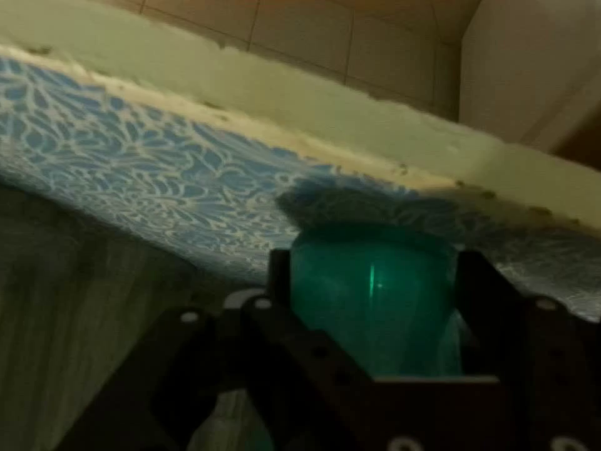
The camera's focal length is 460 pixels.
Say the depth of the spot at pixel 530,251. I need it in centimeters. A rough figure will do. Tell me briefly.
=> Close to 16 cm.
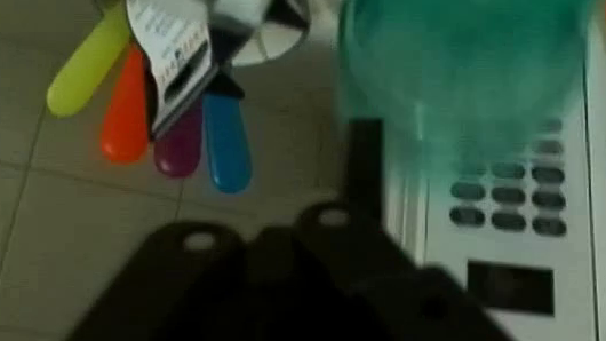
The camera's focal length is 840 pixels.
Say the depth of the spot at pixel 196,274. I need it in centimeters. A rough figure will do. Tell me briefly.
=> Close to 11 cm.
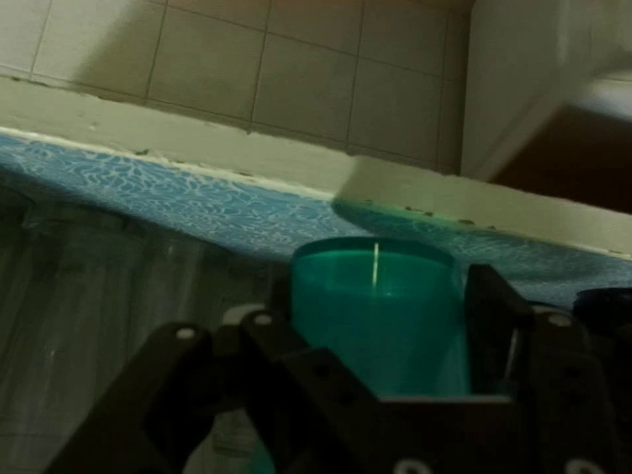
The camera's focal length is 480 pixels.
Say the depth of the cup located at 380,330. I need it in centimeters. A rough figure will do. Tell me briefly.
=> Close to 15 cm.
